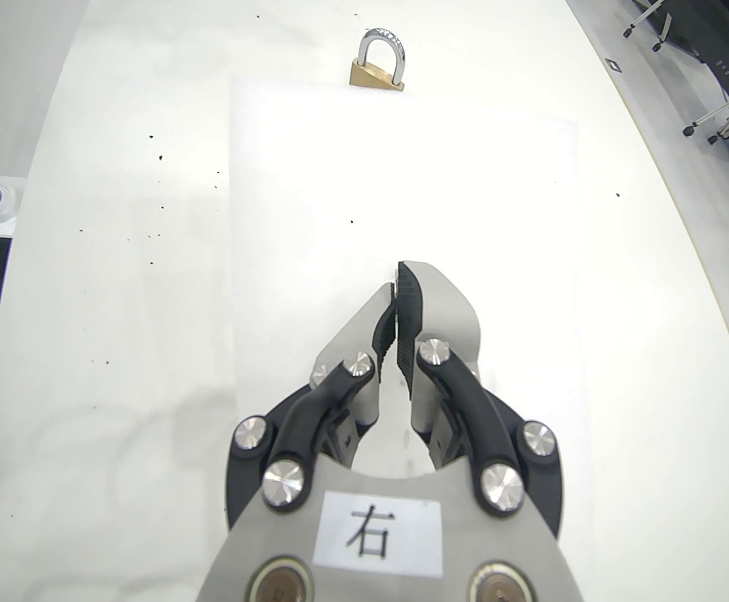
Between point (260,22) and the table seen at (104,154), the one lying at greater depth is point (260,22).
The depth at point (147,252) is 0.191 m.
Measured from the camera, point (229,89) is 0.231 m away.
